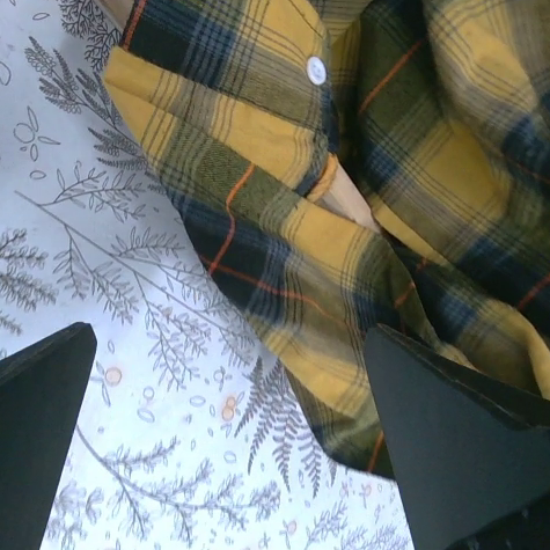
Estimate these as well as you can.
- The distance from the gripper fingertips to the shirt seen at (x=388, y=167) is what (mm)? Roughly is fine. Leave out the unit.
= 154
